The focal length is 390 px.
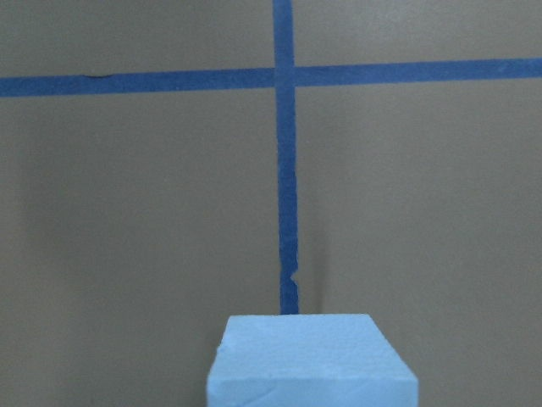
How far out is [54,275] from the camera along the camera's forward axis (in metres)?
0.215

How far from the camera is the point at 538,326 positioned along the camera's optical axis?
0.219 meters

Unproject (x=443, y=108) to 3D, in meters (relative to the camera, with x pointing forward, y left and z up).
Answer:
(0.211, -0.093, 0.051)

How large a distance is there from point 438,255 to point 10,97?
0.813 ft

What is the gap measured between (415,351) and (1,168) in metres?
0.249

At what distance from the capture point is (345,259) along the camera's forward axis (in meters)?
0.214

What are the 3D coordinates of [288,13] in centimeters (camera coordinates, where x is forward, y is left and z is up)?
(20.7, -0.9, 10.0)

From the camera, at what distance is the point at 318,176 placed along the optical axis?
0.694ft

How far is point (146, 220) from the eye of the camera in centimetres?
21.3

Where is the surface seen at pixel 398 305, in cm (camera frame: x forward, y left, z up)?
(21.7, -7.1, -5.7)

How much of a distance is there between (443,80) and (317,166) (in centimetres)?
8.2

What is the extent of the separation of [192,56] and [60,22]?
0.072 m

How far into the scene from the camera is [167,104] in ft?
0.687

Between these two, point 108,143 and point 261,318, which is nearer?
point 261,318

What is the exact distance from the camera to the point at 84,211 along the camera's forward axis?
213 millimetres

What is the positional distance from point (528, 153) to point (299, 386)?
188 mm

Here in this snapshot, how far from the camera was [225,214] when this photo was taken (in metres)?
0.213

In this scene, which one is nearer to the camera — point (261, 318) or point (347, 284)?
point (261, 318)

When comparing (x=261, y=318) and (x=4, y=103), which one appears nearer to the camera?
(x=261, y=318)

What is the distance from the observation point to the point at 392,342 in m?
0.217

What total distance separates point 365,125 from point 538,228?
112mm
